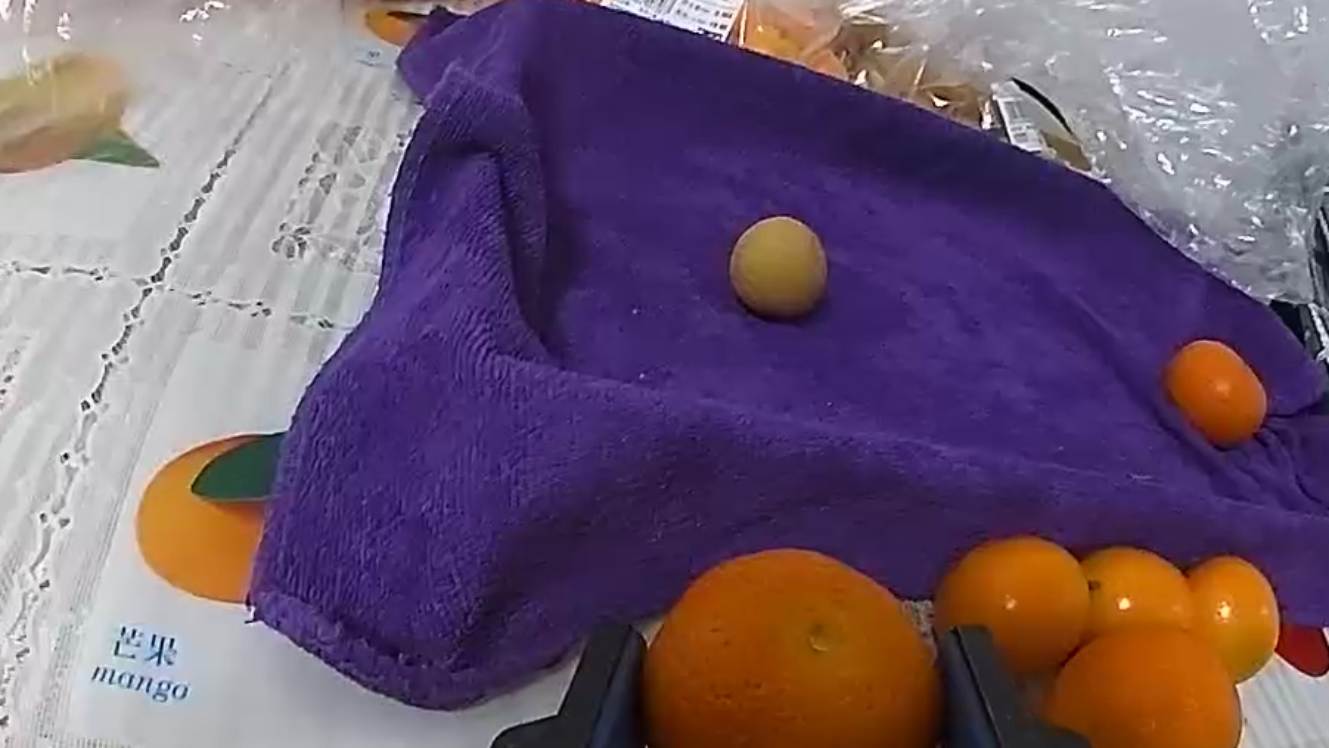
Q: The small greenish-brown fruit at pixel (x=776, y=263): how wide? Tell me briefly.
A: For the small greenish-brown fruit at pixel (x=776, y=263), the width is 2.6 cm.
